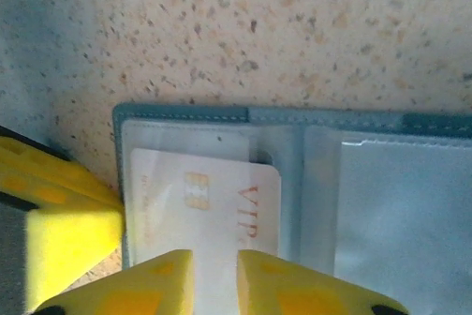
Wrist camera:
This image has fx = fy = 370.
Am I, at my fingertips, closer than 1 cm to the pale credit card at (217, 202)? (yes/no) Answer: No.
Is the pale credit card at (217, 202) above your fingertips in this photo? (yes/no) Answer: Yes.
